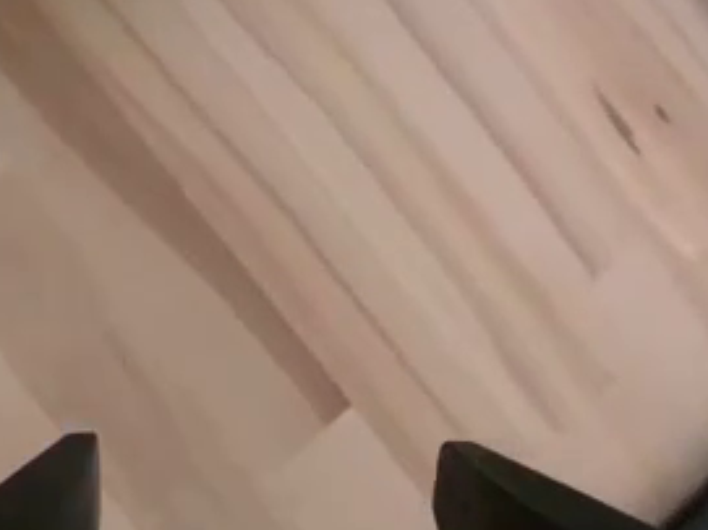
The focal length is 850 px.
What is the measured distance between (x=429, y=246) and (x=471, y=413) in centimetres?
6.7

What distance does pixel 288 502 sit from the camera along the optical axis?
0.315 m

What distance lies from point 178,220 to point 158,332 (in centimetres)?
4.4

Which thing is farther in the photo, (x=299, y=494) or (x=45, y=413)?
(x=299, y=494)

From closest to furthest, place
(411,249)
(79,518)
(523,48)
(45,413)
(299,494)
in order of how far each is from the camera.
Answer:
(79,518) → (45,413) → (299,494) → (411,249) → (523,48)

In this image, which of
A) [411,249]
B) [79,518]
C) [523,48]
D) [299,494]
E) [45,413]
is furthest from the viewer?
[523,48]

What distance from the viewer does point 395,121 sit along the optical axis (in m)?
0.356

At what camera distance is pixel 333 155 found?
345 mm

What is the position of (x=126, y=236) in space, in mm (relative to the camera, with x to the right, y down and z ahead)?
(-85, -11, 313)

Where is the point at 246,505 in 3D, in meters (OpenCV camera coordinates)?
(-0.040, 0.089, 0.310)

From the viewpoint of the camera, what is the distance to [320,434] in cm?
32.3

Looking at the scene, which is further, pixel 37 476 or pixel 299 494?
pixel 299 494

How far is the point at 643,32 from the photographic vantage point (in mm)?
399

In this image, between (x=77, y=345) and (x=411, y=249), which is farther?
(x=411, y=249)

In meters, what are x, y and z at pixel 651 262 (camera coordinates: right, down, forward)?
(0.119, 0.000, 0.381)

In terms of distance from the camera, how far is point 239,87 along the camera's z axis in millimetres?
337

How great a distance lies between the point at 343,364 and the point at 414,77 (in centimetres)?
12.0

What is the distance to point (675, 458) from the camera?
1.216 ft

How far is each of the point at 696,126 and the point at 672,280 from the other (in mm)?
68

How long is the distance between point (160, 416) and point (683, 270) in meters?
0.225

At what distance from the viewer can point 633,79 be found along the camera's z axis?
0.393 metres

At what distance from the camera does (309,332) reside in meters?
0.329

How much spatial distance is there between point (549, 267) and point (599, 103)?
0.244 feet
